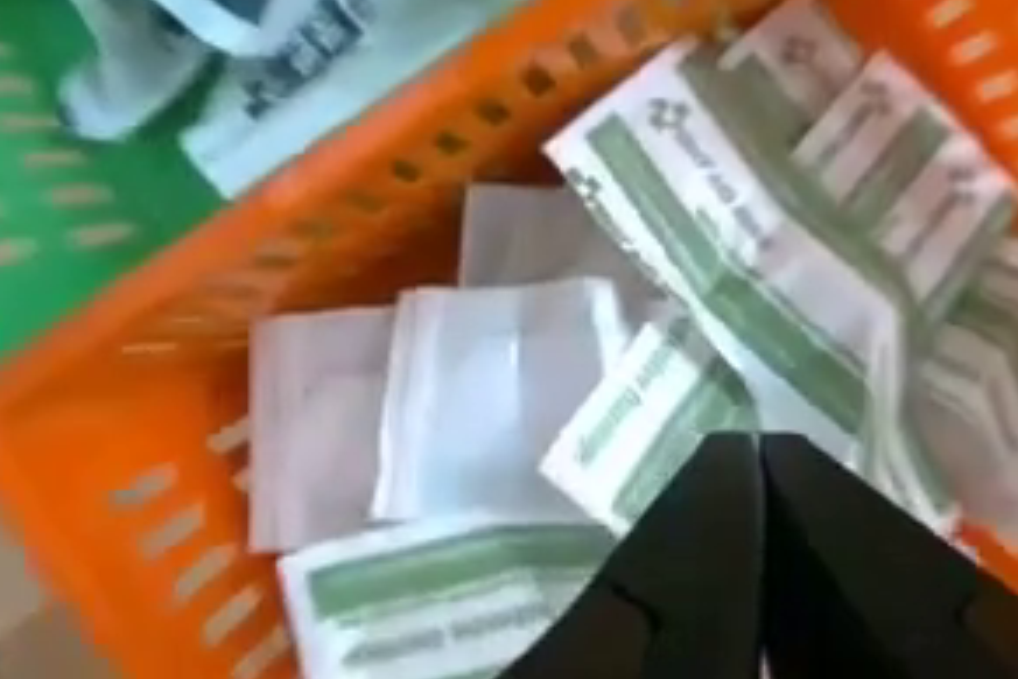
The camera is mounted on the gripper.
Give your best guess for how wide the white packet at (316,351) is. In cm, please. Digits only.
1.9

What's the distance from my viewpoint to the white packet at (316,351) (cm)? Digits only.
17.1

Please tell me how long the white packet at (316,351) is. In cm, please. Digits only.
3.4

